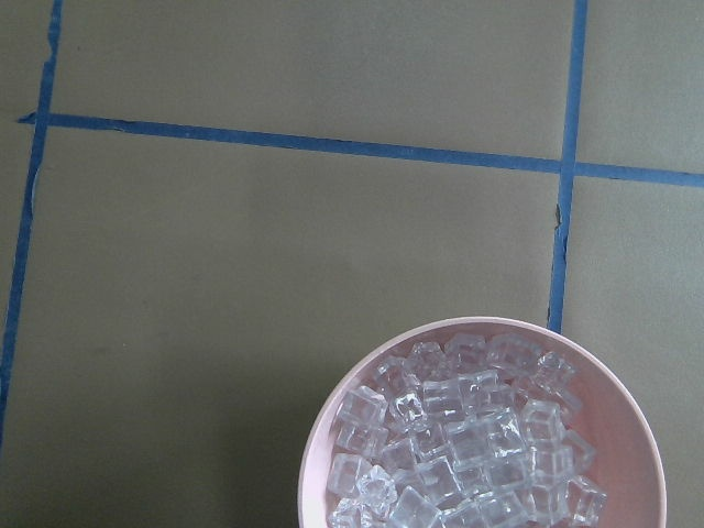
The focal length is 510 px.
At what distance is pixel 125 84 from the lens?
0.393m

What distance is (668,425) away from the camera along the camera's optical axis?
37.5cm

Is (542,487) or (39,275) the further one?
(39,275)

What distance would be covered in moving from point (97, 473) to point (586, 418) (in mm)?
351

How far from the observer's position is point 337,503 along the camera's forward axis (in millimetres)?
325

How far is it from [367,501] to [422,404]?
6.9 centimetres

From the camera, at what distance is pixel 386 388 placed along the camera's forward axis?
333mm

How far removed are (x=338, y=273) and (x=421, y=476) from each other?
0.499 ft

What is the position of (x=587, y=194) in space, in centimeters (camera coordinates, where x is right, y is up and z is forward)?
(17.7, 5.2, 38.4)

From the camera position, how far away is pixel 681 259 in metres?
0.381

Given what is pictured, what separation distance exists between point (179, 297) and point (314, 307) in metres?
0.102

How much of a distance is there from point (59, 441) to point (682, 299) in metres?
0.479

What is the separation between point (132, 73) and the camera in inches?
15.49

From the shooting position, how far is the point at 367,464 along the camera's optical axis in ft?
1.077

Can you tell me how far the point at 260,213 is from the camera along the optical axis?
1.271ft

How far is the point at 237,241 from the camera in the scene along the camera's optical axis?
38.7 cm

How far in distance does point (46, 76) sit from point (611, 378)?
449 mm

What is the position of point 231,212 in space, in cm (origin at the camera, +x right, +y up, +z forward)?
(-9.3, 3.8, 38.8)

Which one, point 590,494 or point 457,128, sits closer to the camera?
point 590,494

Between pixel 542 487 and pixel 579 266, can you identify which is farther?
pixel 579 266

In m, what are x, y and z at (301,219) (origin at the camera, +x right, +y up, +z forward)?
(-0.039, 0.033, 0.387)
